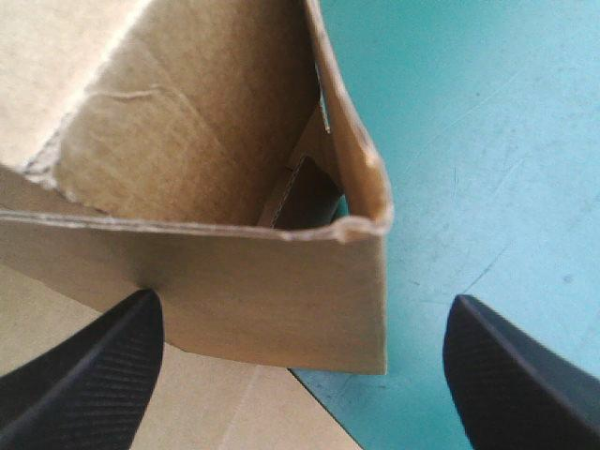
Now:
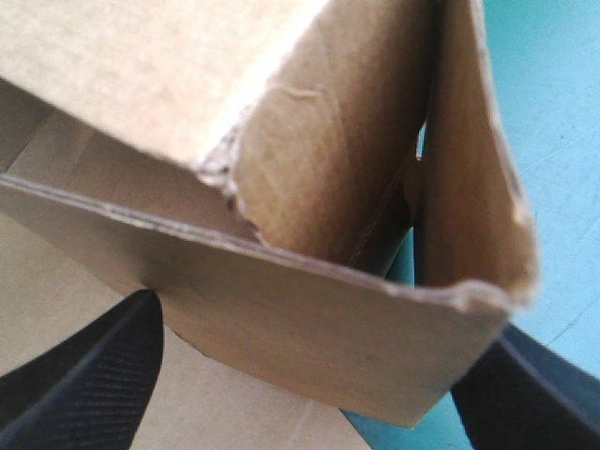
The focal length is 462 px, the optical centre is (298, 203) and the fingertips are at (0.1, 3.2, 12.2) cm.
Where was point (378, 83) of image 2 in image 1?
[235, 72]
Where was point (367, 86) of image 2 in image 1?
[220, 77]
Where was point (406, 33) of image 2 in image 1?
[257, 23]
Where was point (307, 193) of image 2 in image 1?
[167, 177]
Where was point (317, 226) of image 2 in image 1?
[191, 205]
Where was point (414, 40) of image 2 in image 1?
[272, 28]
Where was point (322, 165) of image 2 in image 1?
[180, 152]
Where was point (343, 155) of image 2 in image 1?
[209, 139]
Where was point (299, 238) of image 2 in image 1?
[169, 217]
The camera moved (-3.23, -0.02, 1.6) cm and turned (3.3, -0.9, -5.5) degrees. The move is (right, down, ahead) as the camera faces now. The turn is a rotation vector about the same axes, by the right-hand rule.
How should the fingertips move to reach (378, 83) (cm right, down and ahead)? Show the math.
Same point in image 1: (235, 72)
Lens distortion: small
Without the rotation = (235, 72) rotated by (-3.3, 0.9, 5.5) degrees = (255, 96)
Parallax in x = 255 − 378 = -123 px
Pixels from centre = 255 − 298 = -43 px
Depth = (focal length × move right − pixels from centre × move ahead) / parallax = (462 × (-3.23) − (-43) × 1.6) / (-123) = (-1492.26 − (-68.8)) / (-123) = -1423.46 / (-123) = 11.6 cm
Right of the camera = (x − centre x) × depth / focal length = (378 − 298) × 11.6 / 462 = 2.0 cm
Down from the camera = (y − centre y) × depth / focal length = (83 − 203) × 11.6 / 462 = -3.0 cm
Offset = (right, down, depth) − fingertips = (2.0, -3.0, 11.6) − (0.1, 3.2, 12.2) = (1.9, -6.2, -0.6) cm
Between the fingers? no
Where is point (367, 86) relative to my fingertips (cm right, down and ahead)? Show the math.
Same point in image 1: (220, 77)
Lens distortion: small
Without the rotation = (220, 77) rotated by (-3.3, 0.9, 5.5) degrees = (239, 99)
Parallax in x = 239 − 367 = -128 px
Pixels from centre = 239 − 298 = -59 px
Depth = (focal length × move right − pixels from centre × move ahead) / parallax = (462 × (-3.23) − (-59) × 1.6) / (-128) = (-1492.26 − (-94.4)) / (-128) = -1397.86 / (-128) = 10.9 cm
Right of the camera = (x − centre x) × depth / focal length = (367 − 298) × 10.9 / 462 = 1.6 cm
Down from the camera = (y − centre y) × depth / focal length = (86 − 203) × 10.9 / 462 = -2.8 cm
Offset = (right, down, depth) − fingertips = (1.6, -2.8, 10.9) − (0.1, 3.2, 12.2) = (1.5, -6.0, -1.3) cm
Between the fingers? no
